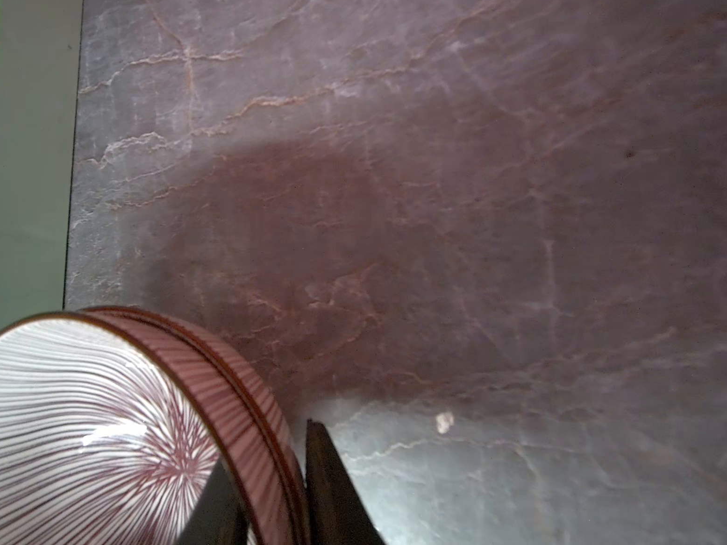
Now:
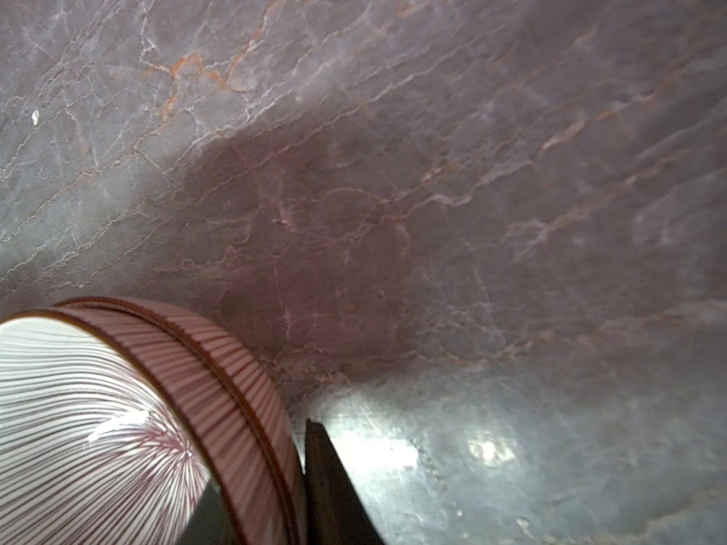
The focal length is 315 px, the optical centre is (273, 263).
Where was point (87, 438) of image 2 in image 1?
moved
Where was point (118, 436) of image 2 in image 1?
moved
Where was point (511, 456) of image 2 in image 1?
out of view
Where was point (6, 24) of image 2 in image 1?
[418, 266]
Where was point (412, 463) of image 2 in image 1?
out of view
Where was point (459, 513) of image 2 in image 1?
out of view
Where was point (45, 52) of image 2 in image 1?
[493, 342]
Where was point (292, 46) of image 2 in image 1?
out of view
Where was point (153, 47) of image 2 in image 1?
out of view
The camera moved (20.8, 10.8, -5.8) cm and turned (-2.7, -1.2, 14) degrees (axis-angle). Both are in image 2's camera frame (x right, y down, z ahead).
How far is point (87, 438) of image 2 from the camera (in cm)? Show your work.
In image 1: it moved, so can't triangulate
Depth ≈ 11.5 cm
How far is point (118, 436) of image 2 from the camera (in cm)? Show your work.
In image 1: it moved, so can't triangulate
Depth ≈ 11.8 cm
